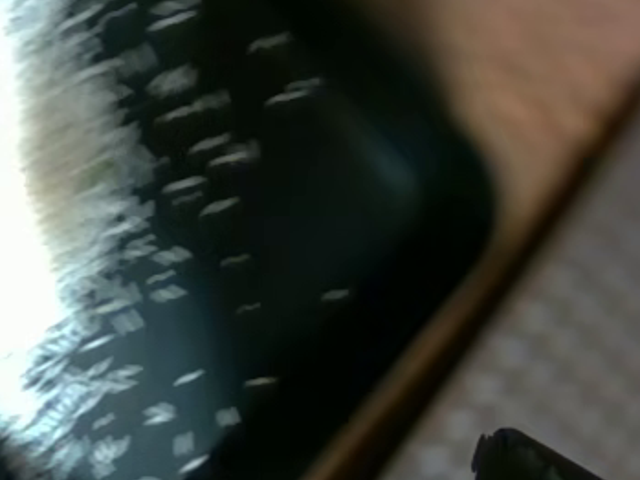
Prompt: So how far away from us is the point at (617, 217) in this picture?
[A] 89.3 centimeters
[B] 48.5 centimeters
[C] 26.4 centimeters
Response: [C]

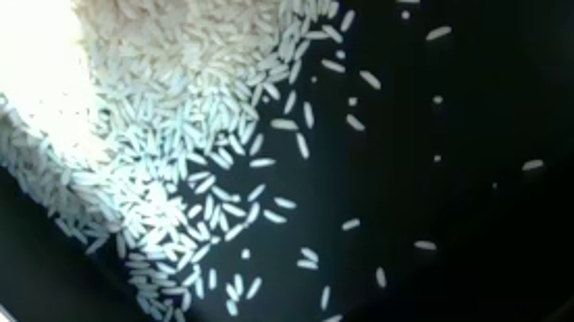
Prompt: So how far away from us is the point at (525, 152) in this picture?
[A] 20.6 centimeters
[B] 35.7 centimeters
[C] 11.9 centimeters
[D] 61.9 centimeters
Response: [A]

